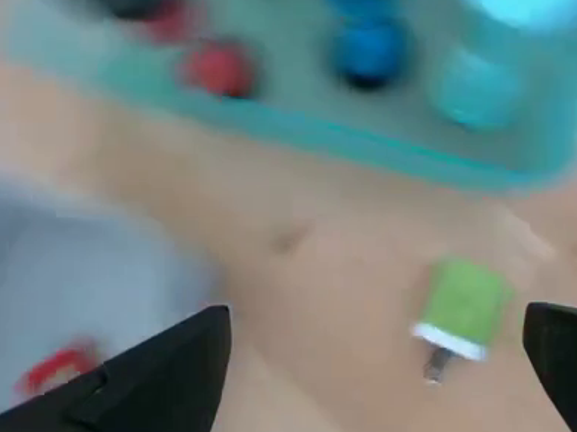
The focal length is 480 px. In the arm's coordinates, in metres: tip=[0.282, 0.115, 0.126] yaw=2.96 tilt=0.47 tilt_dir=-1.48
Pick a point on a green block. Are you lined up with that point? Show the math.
Green block: at (462, 309)
Spot straight below the gripper: (396, 307)
Offset right in the picture ≈ 0.029 m
Offset up in the picture ≈ 0.000 m
Picture right, in the arm's axes = (cos(yaw), sin(yaw)) = (cos(2.96), sin(2.96)) = (-0.984, 0.181)
Picture up, in the arm's axes = (-sin(yaw), cos(yaw)) = (-0.181, -0.984)
Move = offset right × picture right + offset up × picture up = 0.029 × (-0.984, 0.181) + 0.000 × (-0.181, -0.984) = (-0.029, 0.005) m
New position = tip + move = (0.282, 0.115) + (-0.029, 0.005) = (0.253, 0.120) m
Distance to move = √((-0.029)² + 0.005²) = 0.029 m
Lined up (within 0.02 m)? 0.029 ≥ 0.02, so no
